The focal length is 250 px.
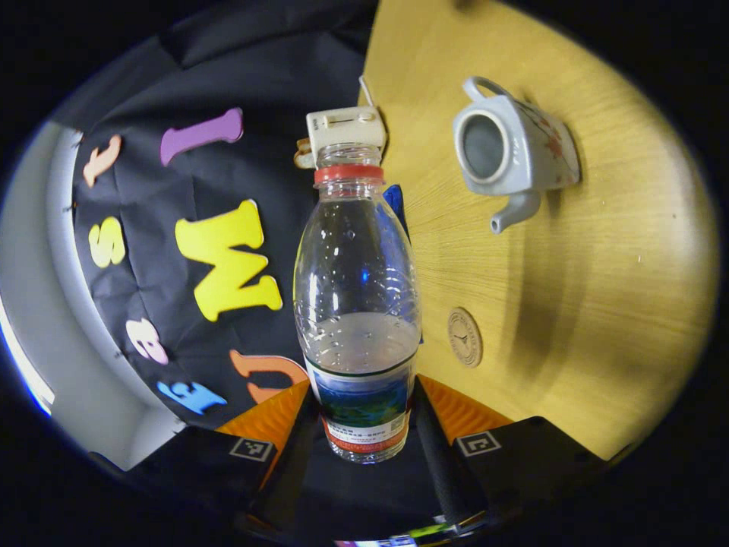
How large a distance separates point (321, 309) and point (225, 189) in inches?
24.76

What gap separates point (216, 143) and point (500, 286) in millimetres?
783

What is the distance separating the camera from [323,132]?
0.335 meters

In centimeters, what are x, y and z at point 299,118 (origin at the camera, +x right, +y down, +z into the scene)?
(-18.6, -50.3, 54.4)

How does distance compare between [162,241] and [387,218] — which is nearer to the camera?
[387,218]

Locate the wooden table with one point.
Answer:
(602, 288)

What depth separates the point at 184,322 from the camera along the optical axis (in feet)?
1.984

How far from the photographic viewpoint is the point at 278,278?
58.3 cm

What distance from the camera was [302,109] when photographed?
538mm

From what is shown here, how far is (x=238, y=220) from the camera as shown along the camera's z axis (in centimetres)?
55.4

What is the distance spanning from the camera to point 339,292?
95mm

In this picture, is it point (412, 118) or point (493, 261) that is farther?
point (412, 118)

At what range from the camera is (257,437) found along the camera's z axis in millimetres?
74

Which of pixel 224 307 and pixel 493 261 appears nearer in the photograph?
pixel 493 261

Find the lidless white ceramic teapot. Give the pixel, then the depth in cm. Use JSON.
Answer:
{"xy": [515, 147], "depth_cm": 6.5}

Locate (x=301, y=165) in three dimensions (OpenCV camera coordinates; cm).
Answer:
(-13.9, -27.0, 47.3)

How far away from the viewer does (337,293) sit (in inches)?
3.74

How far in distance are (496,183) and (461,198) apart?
16.8 cm

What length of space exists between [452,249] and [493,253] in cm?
8.1
